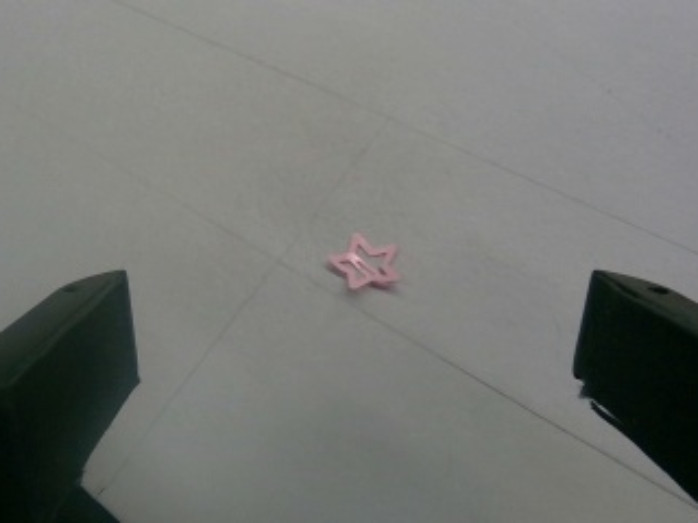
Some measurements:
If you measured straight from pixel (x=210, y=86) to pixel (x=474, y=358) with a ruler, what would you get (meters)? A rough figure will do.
Straight line: 0.19 m.

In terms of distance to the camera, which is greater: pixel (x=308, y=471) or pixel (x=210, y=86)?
Pixel (x=210, y=86), it's more distant.

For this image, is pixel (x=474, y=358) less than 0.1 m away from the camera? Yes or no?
no

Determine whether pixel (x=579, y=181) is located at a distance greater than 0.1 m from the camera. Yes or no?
yes

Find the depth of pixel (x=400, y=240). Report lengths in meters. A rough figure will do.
0.20 m.

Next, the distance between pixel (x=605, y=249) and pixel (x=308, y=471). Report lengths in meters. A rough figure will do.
They're about 0.15 m apart.

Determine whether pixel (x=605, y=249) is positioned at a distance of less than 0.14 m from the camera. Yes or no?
no

